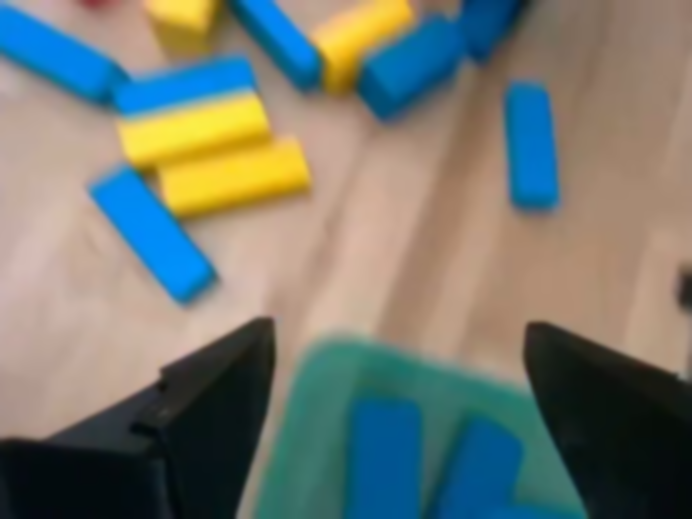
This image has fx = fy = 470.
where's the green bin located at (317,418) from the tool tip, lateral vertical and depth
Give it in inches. 1.2 left, then 4.1 down, then 4.1 forward
